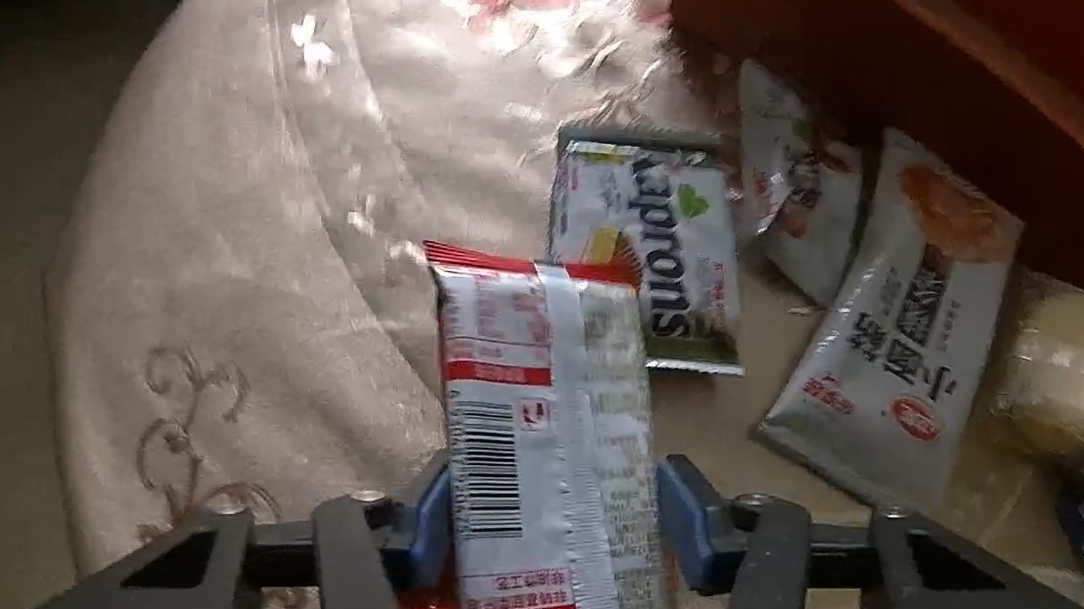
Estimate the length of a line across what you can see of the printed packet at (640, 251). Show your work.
Physical span ≈ 5.6 cm
Endpoints: (551, 251), (734, 251)
Apparent span = 734 − 551 = 183 px
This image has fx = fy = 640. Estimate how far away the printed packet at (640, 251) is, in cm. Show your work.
Distance from the camera = focal length × physical span ÷ apparent span = 640 × 5.6 ÷ 183 = 19.6 cm
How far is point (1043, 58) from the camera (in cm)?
28.2
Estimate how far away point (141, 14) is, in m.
0.456
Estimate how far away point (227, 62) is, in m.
0.222
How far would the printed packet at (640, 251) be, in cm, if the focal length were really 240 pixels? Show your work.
Distance from the camera = focal length × physical span ÷ apparent span = 240 × 5.6 ÷ 183 = 7.3 cm
